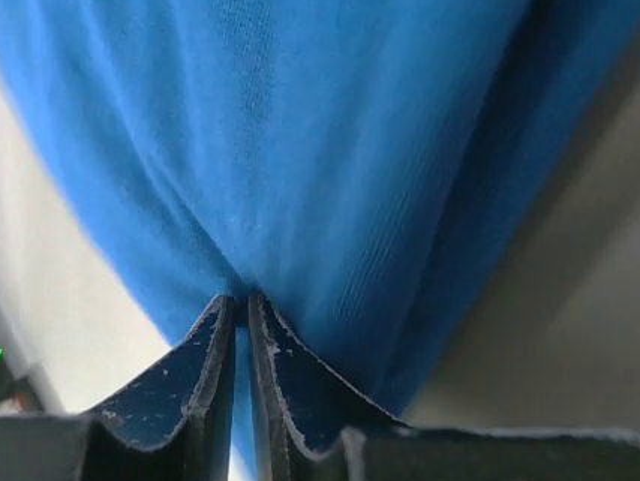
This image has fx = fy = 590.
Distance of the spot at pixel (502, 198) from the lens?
about 9.4 cm

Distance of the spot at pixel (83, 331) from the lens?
about 33.7 cm

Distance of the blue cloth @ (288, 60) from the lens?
about 10.7 cm

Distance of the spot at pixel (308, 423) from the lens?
about 7.7 cm

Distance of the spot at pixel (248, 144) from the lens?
about 12.0 cm

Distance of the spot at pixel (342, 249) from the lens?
about 10.9 cm

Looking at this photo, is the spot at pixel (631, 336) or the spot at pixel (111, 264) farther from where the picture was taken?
the spot at pixel (111, 264)

